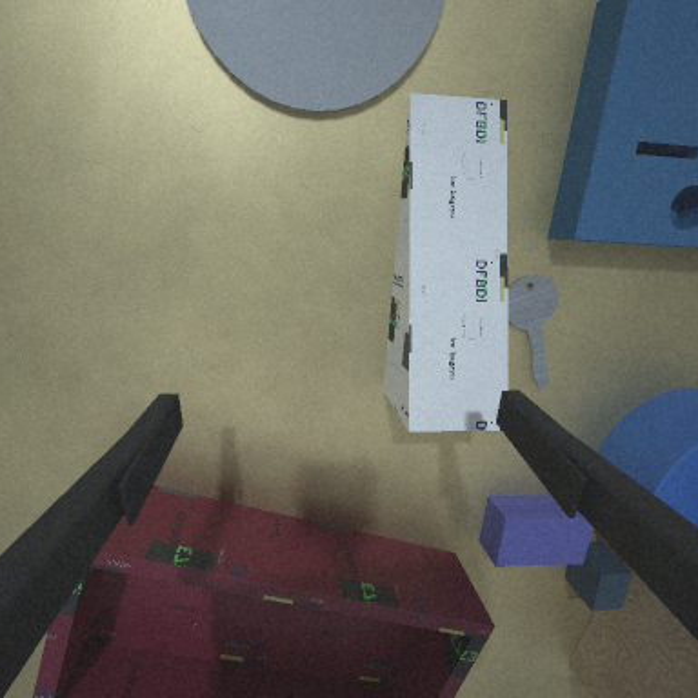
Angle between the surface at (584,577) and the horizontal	90°
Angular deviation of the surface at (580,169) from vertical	1°
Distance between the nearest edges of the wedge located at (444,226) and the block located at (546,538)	7 centimetres
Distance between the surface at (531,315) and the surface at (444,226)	7 centimetres
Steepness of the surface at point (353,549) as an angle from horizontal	90°
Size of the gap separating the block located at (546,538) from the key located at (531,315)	6 centimetres
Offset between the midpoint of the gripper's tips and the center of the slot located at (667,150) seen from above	16 centimetres
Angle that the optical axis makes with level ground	71°
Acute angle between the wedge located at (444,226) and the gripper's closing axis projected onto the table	88°
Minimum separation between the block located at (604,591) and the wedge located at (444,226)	12 centimetres
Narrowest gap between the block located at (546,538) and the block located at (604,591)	1 centimetre
